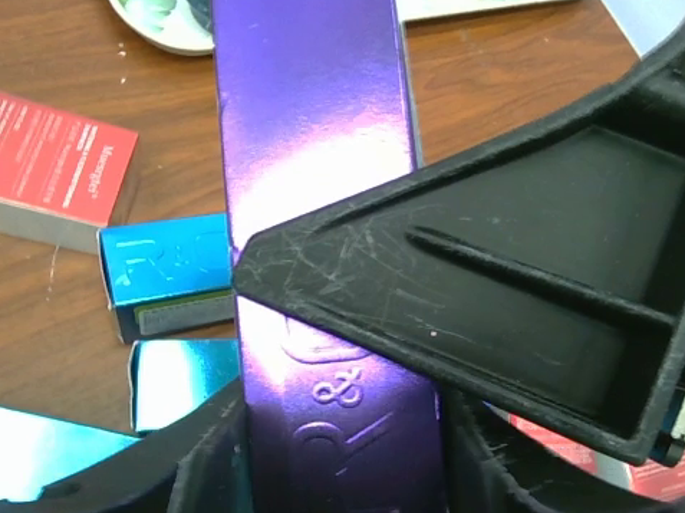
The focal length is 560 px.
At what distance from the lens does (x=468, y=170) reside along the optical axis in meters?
0.10

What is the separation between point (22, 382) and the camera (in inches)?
10.79

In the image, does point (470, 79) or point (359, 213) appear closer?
point (359, 213)

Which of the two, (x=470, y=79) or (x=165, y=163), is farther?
(x=470, y=79)

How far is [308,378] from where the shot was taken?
11.3cm

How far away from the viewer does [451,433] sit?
0.11 m

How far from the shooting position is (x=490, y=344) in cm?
10.0

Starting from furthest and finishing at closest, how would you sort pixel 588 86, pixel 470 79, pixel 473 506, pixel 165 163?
pixel 588 86 → pixel 470 79 → pixel 165 163 → pixel 473 506

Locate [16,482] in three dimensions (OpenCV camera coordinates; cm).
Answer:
(-12.4, 8.6, 21.6)

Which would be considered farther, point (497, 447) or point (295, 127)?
point (295, 127)

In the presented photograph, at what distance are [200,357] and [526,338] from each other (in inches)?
7.29

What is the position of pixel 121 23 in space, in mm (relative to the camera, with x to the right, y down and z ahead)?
(-138, -145, 369)

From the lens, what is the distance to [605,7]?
1.763ft

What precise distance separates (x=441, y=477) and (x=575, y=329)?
0.04 m

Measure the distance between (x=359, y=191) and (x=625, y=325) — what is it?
5.3 centimetres

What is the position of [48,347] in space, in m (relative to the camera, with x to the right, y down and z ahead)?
(-0.145, 0.045, 0.284)

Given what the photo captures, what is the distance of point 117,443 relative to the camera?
0.751ft

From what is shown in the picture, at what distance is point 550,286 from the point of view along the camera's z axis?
0.10 metres

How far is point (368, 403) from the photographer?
0.11m

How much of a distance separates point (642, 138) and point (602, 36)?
0.49 metres

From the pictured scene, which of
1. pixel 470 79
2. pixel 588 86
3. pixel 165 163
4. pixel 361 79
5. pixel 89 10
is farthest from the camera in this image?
pixel 588 86

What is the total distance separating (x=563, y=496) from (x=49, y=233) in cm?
28.6

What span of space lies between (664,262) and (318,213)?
0.06 metres
